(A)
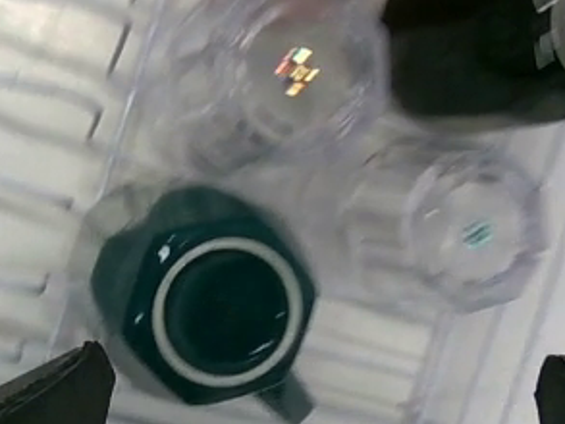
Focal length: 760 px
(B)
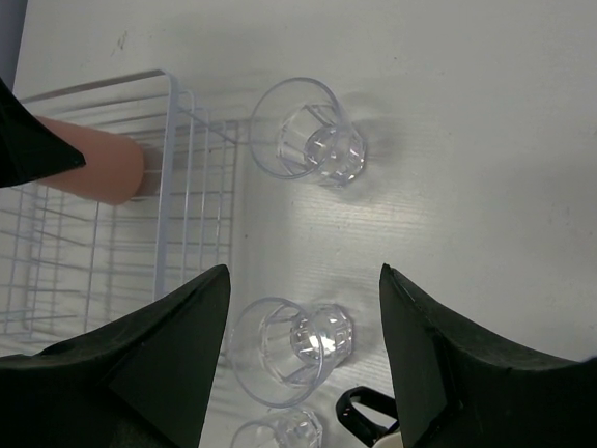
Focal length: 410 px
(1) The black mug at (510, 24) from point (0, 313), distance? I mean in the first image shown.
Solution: about 25.2 cm
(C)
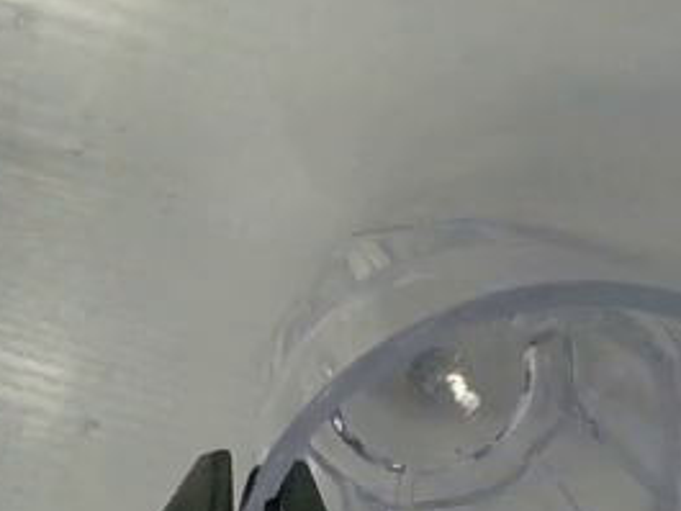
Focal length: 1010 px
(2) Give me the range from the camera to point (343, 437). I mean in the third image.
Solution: about 24.4 cm
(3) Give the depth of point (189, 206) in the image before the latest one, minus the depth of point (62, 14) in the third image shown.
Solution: 26.4 cm
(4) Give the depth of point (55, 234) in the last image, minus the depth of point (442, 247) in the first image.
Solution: -5.6 cm
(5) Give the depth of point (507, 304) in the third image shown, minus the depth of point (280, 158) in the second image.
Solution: -19.8 cm
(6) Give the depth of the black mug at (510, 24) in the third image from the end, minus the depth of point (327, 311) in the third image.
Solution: 4.5 cm
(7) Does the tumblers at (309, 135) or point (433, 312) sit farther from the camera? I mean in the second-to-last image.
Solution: the tumblers at (309, 135)
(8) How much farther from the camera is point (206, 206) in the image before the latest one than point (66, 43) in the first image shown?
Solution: 12.4 cm
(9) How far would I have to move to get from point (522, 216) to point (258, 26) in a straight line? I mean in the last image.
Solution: about 7.5 cm
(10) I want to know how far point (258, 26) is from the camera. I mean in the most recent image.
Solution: about 22.8 cm
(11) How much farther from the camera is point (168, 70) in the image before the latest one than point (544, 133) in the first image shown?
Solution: 9.8 cm
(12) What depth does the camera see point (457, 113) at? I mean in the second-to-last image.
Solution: about 35.5 cm
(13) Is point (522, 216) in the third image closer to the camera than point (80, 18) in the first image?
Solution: yes
